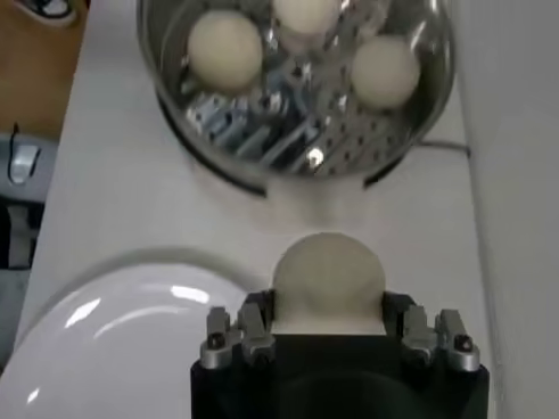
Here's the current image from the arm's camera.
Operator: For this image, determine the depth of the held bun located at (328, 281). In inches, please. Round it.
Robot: About 8 inches.
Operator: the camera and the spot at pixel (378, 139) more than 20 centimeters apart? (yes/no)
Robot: Yes.
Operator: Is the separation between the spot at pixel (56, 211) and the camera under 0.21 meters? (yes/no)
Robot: No.
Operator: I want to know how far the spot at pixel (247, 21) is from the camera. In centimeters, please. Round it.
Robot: About 39 centimeters.
